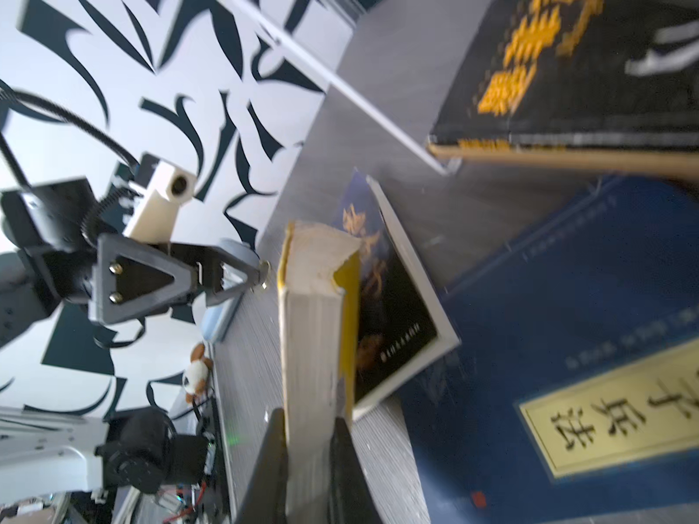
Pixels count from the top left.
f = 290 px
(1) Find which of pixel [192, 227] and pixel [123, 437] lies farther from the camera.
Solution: That's pixel [192, 227].
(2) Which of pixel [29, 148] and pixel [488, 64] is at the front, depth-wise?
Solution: Pixel [488, 64] is closest.
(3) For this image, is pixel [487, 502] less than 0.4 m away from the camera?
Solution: Yep.
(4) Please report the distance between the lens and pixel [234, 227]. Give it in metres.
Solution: About 0.641 m from the camera.
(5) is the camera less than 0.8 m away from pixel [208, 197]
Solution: Yep.
